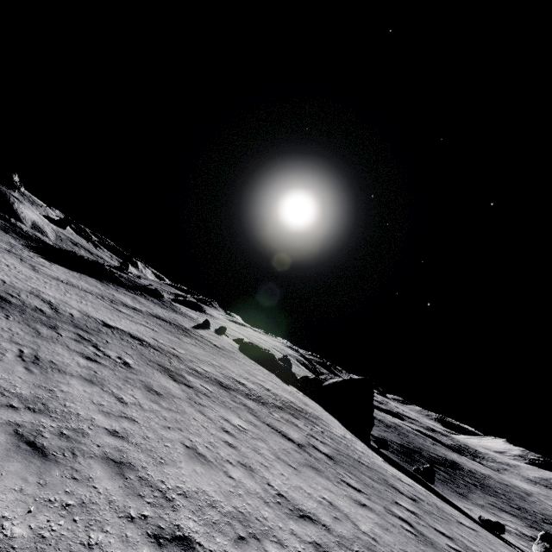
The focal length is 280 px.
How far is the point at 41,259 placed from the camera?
1282 inches

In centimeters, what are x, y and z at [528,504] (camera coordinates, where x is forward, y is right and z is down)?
(5306, 4850, 4386)

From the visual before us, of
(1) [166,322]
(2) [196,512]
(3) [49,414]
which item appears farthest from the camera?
(1) [166,322]

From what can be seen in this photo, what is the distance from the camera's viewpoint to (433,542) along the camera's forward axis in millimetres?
10062

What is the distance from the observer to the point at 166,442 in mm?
7934

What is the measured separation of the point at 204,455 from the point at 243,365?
2039 cm

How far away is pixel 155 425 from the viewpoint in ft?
27.9

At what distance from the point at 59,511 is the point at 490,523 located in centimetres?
2332

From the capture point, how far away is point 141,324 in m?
23.4

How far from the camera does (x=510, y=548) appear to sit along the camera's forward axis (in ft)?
45.0

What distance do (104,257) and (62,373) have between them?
71575 millimetres

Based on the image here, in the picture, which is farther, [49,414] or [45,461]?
[49,414]

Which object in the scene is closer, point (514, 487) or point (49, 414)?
point (49, 414)

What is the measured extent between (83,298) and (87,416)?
1820 cm

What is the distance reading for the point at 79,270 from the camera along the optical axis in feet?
126

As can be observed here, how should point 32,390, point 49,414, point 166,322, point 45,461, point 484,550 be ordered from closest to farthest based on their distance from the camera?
point 45,461, point 49,414, point 32,390, point 484,550, point 166,322

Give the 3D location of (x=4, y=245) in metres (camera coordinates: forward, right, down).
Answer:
(28.86, -28.36, -3.20)

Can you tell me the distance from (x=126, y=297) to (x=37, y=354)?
28467mm

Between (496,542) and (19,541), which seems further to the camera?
(496,542)

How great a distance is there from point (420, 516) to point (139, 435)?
40.8ft

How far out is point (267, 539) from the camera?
241 inches

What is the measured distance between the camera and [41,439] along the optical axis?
18.7ft

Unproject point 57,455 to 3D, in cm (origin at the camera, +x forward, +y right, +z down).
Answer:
(549, -435, 358)
